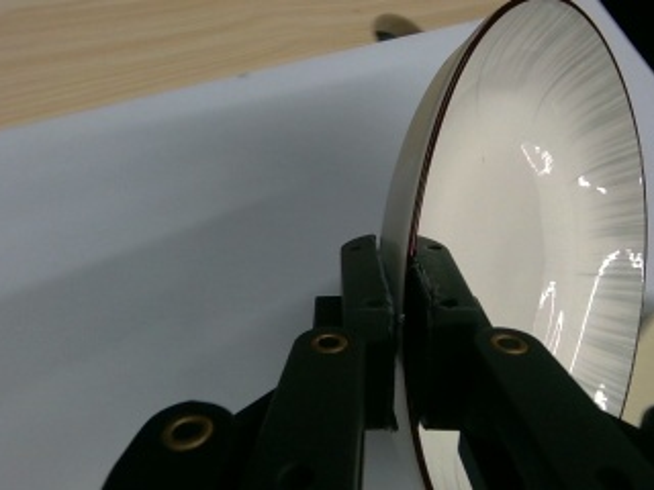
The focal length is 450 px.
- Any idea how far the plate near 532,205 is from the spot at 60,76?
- 22.8 centimetres
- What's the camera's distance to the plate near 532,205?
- 17.0 centimetres
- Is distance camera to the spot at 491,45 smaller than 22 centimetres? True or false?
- true
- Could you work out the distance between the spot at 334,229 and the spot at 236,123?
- 7.2 centimetres
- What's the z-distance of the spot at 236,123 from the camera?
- 22.4 centimetres
